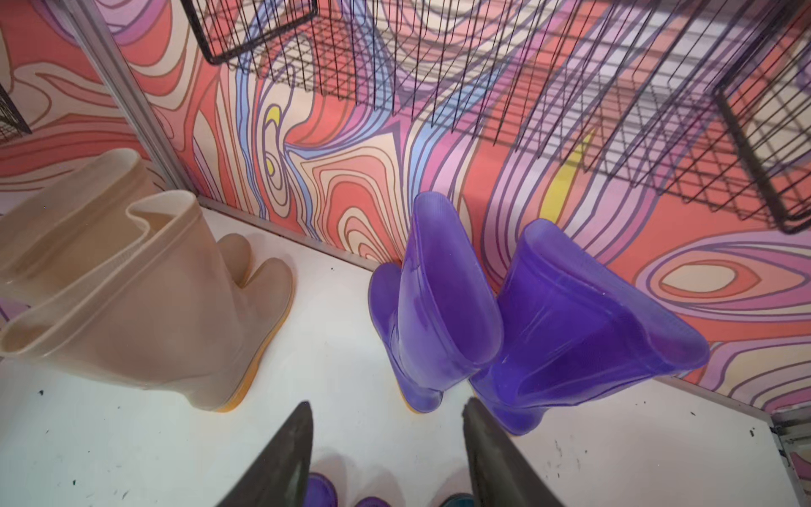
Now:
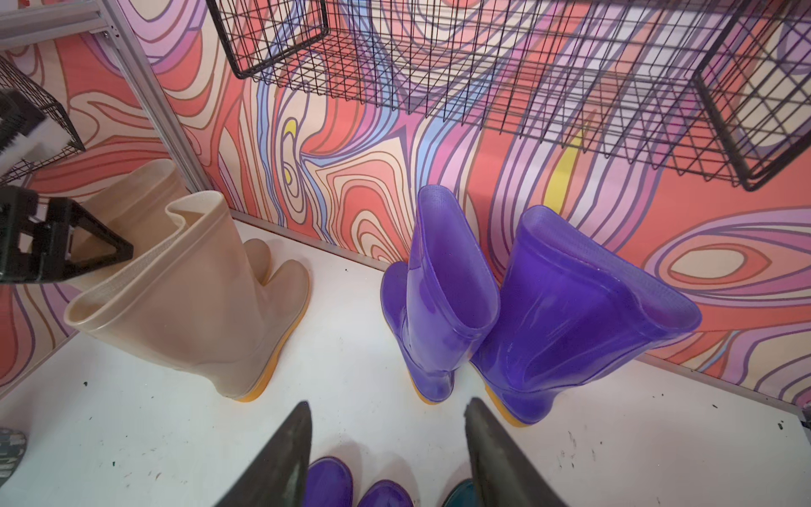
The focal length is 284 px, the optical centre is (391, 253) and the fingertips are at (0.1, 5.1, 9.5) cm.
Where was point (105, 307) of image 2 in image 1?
[52, 329]
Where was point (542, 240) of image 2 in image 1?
[543, 257]
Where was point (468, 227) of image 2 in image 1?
[465, 236]
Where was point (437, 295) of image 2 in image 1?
[433, 315]
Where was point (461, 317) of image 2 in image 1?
[459, 344]
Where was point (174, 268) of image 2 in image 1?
[137, 280]
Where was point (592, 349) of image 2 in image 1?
[593, 376]
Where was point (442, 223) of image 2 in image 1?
[439, 234]
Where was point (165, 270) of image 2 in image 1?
[127, 283]
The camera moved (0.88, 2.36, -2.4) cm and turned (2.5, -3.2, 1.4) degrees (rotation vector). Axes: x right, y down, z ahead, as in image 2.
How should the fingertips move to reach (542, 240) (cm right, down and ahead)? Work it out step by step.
Match in image 1: (543, 257)
Lens distortion: small
Without the rotation = (543, 257) rotated by (-2.5, 3.2, -1.4) degrees = (564, 266)
Parallax in y = 266 - 240 = 26 px
Pixels from centre = 266 - 253 = 13 px
Depth = (focal length * move down - pixels from centre * move ahead) / parallax = (284 * 2.36 - 13 * (-2.4)) / 26 = (670.24 - (-31.2)) / 26 = 701.44 / 26 = 27.0 cm
Right of the camera = (x - centre x) * depth / focal length = (542 - 391) * 27.0 / 284 = 14.4 cm
Down from the camera = (y - centre y) * depth / focal length = (240 - 253) * 27.0 / 284 = -1.2 cm
From the fingertips = (right, down, depth) - fingertips = (14.4, -1.2, 27.0) - (0.1, 5.1, 9.5) = (14.3, -6.3, 17.5) cm
Is that point where the fingertips would close? no
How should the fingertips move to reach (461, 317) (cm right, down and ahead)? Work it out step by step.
Match in image 1: (459, 344)
Lens distortion: small
Without the rotation = (459, 344) rotated by (-2.5, 3.2, -1.4) degrees = (480, 357)
Parallax in y = 357 - 317 = 40 px
Pixels from centre = 357 - 253 = 104 px
Depth = (focal length * move down - pixels from centre * move ahead) / parallax = (284 * 2.36 - 104 * (-2.4)) / 40 = (670.24 - (-249.6)) / 40 = 919.84 / 40 = 23.0 cm
Right of the camera ≈ 5.6 cm
Down from the camera ≈ 4.9 cm
From the fingertips = (right, down, depth) - fingertips = (5.6, 4.9, 23.0) - (0.1, 5.1, 9.5) = (5.5, -0.2, 13.5) cm
Is that point where the fingertips would close? no
